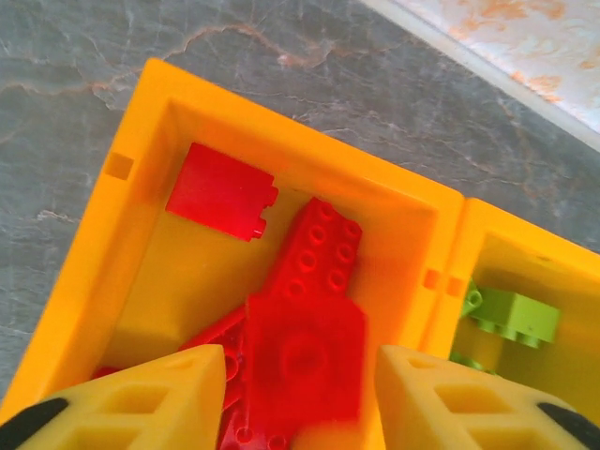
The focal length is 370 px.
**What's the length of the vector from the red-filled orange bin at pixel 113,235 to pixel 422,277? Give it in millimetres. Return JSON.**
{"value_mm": 104}

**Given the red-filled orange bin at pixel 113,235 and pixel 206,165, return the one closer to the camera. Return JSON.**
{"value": "red-filled orange bin at pixel 113,235"}

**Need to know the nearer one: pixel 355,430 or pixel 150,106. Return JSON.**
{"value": "pixel 150,106"}

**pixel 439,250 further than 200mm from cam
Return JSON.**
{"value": false}

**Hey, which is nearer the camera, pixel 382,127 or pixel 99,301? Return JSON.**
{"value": "pixel 99,301"}

